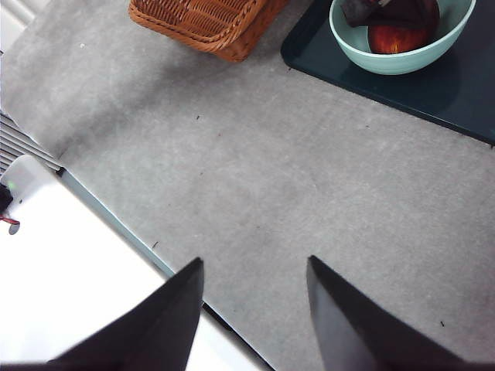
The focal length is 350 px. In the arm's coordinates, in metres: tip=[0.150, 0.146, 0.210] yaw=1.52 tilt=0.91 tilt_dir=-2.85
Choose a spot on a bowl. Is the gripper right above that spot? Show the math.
Bowl: pixel (387, 62)
Where the gripper would land: (347, 321)
Error right in the image ~ 0.065 m
Error up in the image ~ 0.201 m
Image right, in the arm's axes = (cos(yaw), sin(yaw)) = (cos(1.52), sin(1.52)) = (0.051, 0.999)
Image up, in the arm's axes = (-sin(yaw), cos(yaw)) = (-0.999, 0.051)
Move = error right * image right + error up * image up = 0.065 * (0.051, 0.999) + 0.201 * (-0.999, 0.051) = (-0.197, 0.075) m
Goal = tip + move = (0.150, 0.146) + (-0.197, 0.075) = (-0.047, 0.221) m
Length of the move = sqrt((-0.197)**2 + 0.075**2) = 0.211 m
Lined up (within 0.02 m)? 0.211 >= 0.02, so no
